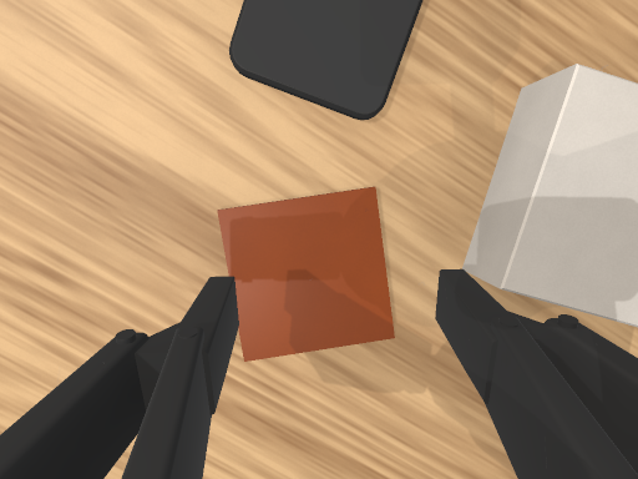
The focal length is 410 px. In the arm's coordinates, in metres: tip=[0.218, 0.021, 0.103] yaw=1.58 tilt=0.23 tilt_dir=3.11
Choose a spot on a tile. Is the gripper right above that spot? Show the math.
Tile: pixel (308, 273)
Where the gripper would land: (329, 271)
Error right in the picture ≈ -0.010 m
Error up in the picture ≈ -0.001 m
Picture right, in the arm's axes = (cos(yaw), sin(yaw)) = (cos(1.58), sin(1.58)) = (-0.009, 1.000)
Picture up, in the arm's axes = (-sin(yaw), cos(yaw)) = (-1.000, -0.009)
Move = error right * picture right + error up * picture up = -0.010 * (-0.009, 1.000) + (-0.001) * (-1.000, -0.009) = (0.001, -0.010) m
Target = tip + move = (0.218, 0.021) + (0.001, -0.010) = (0.219, 0.011) m
Length of the move = sqrt(0.001^2 + (-0.010)^2) = 0.010 m
Lined up (within 0.02 m)? 0.010 < 0.02, so yes
